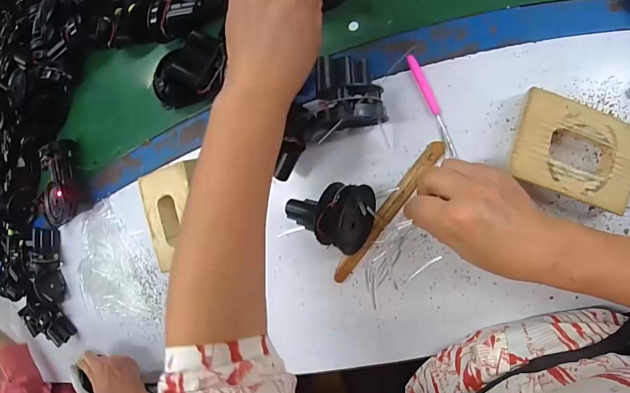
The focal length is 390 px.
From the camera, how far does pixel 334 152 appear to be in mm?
407

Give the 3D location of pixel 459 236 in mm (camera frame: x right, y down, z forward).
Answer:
(105, 29, 272)

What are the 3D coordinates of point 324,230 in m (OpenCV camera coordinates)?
(0.008, 0.030, 0.349)

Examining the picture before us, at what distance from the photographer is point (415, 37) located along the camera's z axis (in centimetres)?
35.7

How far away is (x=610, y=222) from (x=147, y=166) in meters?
0.550

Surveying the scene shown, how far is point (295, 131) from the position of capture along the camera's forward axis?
1.204ft

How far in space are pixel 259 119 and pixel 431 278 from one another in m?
0.237

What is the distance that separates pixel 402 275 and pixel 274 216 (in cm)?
15.4

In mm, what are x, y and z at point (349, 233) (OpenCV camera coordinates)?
(31, 34, 360)

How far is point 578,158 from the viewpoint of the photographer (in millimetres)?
313

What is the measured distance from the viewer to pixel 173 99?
44.3cm

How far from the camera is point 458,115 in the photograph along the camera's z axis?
35.2cm

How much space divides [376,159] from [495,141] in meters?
0.118

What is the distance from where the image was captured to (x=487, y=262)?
0.268 m

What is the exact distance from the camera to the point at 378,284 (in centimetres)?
40.2

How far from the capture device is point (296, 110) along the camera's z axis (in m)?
0.399

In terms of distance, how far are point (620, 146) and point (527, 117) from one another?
0.304 feet
